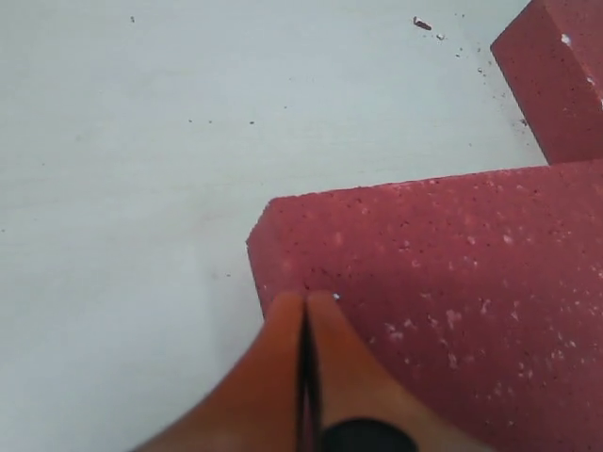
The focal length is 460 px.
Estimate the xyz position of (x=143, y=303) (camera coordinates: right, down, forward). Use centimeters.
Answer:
(-6.0, 3.8, 17.8)

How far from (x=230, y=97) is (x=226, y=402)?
7.44 inches

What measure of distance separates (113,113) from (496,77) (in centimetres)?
26.2

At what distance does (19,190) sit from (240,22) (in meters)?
0.149

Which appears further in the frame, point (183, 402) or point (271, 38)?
point (271, 38)

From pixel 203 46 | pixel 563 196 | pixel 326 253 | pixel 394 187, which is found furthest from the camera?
pixel 203 46

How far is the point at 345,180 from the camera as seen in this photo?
0.239 metres

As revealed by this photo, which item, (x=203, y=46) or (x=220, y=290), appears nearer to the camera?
(x=220, y=290)

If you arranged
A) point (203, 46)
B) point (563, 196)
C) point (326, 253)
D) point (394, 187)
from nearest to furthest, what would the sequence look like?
point (326, 253)
point (394, 187)
point (563, 196)
point (203, 46)

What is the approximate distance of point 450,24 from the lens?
34.4 centimetres

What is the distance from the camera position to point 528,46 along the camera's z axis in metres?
0.322

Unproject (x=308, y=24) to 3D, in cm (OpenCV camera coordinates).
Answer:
(0.5, -11.1, 28.5)

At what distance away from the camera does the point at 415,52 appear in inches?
12.34

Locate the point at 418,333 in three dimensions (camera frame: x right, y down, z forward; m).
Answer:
(0.040, 0.043, 0.156)

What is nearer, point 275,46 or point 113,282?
point 113,282

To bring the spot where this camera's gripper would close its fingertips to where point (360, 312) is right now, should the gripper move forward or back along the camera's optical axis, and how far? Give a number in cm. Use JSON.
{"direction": "forward", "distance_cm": 3.2}

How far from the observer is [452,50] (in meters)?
0.330

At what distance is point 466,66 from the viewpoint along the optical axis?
328 millimetres

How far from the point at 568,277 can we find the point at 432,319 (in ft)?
0.240

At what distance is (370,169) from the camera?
0.816 ft

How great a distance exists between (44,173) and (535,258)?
201 mm

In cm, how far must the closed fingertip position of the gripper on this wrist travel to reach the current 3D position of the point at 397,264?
5.7

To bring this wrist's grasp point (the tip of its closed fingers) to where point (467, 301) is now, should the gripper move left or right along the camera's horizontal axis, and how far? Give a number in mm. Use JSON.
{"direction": "right", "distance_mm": 59}

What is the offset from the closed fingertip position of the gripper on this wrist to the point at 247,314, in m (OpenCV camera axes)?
(-0.023, 0.013, 0.071)

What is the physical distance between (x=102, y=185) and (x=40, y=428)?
91mm

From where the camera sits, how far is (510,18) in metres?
0.380

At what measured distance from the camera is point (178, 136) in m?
0.216
